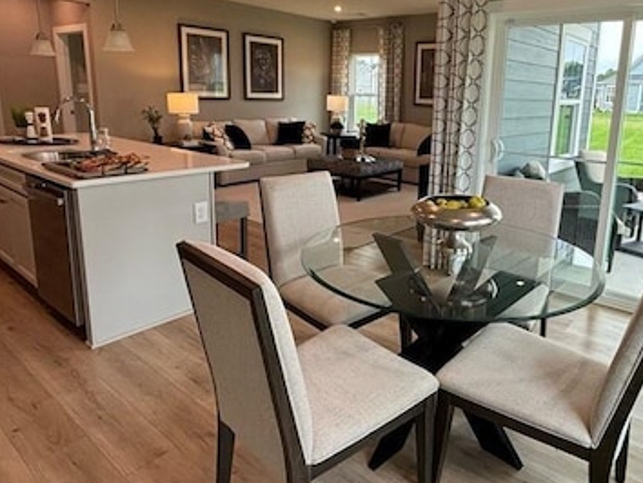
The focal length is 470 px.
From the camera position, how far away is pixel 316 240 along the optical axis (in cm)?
236

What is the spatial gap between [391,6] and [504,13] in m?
4.24

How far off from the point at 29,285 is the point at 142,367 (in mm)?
1420

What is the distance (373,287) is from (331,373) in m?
0.37

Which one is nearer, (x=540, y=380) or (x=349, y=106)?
(x=540, y=380)

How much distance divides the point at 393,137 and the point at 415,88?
1.02 meters

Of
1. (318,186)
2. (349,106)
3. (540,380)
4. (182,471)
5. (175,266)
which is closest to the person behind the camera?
(540,380)

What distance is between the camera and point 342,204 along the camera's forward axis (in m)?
5.69

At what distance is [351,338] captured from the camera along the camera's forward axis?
1.76 metres

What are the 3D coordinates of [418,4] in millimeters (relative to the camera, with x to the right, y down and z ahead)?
(1444, -3491, 6470)

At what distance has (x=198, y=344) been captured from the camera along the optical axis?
9.13ft

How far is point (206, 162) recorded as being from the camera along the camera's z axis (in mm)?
3119

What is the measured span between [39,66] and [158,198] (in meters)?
7.01

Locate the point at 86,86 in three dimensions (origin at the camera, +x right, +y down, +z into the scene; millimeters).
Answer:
(-3062, -2113, 6629)

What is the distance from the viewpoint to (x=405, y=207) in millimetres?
5575

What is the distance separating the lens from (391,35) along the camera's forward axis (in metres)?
7.56

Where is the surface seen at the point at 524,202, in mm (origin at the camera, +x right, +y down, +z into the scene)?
(1116, -216, 2443)

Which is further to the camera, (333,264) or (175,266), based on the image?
(175,266)

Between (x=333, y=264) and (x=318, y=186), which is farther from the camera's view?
(x=318, y=186)

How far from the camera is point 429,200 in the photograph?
6.80 feet

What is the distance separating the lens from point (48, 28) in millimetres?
7534

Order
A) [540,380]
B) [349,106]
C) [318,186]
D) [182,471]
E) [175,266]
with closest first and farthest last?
1. [540,380]
2. [182,471]
3. [318,186]
4. [175,266]
5. [349,106]

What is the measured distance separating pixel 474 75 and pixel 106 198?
240 centimetres
